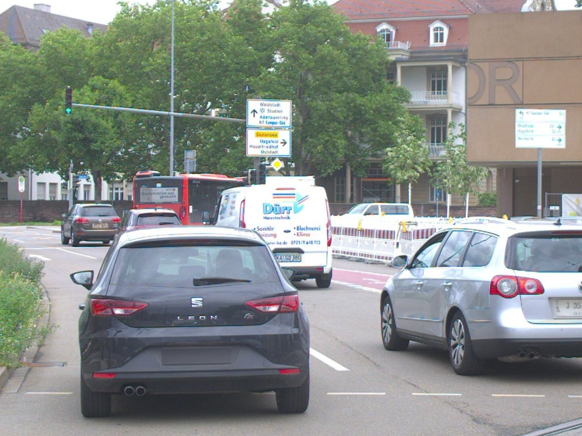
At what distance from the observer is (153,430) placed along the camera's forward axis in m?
11.7

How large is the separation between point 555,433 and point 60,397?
15.4 feet

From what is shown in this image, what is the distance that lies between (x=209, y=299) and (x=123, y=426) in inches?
55.3

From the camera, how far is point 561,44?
4975 cm

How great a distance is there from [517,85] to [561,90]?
4.67 ft

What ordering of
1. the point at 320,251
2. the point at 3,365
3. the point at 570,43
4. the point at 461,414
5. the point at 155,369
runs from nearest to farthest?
the point at 155,369 < the point at 461,414 < the point at 3,365 < the point at 320,251 < the point at 570,43

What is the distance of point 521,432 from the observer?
11.6m

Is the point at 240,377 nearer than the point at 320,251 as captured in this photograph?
Yes

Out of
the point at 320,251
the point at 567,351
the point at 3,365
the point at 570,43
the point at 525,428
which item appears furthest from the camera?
the point at 570,43

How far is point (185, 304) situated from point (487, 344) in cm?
429

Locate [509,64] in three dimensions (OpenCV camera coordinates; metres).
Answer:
(6.83, -4.76, 50.44)

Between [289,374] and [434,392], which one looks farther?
[434,392]

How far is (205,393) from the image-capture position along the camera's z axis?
1103 centimetres

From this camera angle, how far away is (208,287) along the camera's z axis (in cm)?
1105

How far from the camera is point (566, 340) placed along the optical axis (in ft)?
46.0

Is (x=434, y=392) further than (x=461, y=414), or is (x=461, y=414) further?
(x=434, y=392)

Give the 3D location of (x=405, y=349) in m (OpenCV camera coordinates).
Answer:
(1.25, 1.44, 17.64)

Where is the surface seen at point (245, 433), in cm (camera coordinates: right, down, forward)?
(-33, 155, 1163)

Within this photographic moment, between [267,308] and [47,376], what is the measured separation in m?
5.55

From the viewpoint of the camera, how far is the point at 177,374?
11.1 metres

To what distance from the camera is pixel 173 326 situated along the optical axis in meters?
11.1

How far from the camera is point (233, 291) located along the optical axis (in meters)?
11.2

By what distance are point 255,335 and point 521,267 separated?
3.95 metres
